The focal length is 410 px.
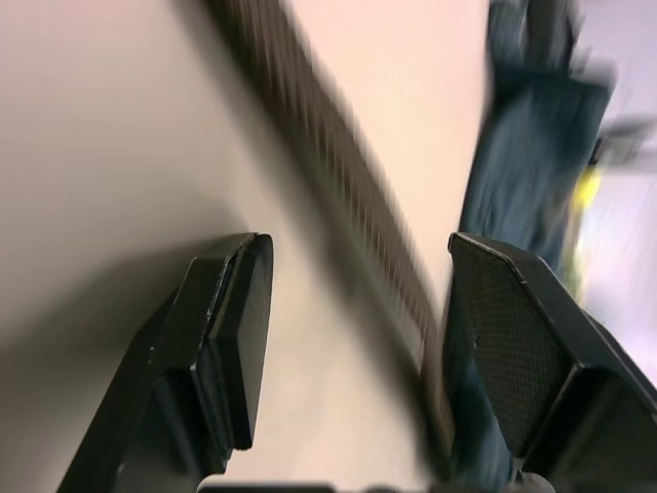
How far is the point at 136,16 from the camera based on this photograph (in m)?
0.075

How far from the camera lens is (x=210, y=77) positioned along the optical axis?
0.087 metres

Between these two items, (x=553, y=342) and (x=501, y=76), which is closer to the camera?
(x=553, y=342)

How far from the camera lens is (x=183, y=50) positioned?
0.082 meters

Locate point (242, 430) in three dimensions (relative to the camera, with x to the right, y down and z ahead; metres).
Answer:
(-0.014, 0.031, 0.068)

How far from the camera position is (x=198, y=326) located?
61 millimetres

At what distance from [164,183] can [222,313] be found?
33 mm

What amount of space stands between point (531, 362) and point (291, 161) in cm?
7.2

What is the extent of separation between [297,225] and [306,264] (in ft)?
0.042

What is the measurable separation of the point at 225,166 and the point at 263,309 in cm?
3.5

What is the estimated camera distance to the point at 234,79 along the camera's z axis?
0.300ft

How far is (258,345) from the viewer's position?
0.074 meters

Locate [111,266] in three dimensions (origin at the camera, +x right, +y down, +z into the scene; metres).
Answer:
(-0.040, 0.004, 0.074)

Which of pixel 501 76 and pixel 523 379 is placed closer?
pixel 523 379

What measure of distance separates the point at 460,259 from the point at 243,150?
0.057m

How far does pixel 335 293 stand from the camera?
133mm

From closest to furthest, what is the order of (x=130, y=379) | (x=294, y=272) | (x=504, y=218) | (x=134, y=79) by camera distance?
1. (x=130, y=379)
2. (x=134, y=79)
3. (x=294, y=272)
4. (x=504, y=218)

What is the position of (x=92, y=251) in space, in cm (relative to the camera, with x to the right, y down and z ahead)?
(-4.2, 0.1, 7.1)

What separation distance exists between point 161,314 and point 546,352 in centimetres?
5.9

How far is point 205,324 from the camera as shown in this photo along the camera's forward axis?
61mm

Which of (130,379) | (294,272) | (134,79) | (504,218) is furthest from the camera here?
(504,218)

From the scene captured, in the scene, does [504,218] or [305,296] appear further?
[504,218]

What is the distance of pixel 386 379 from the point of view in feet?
0.545
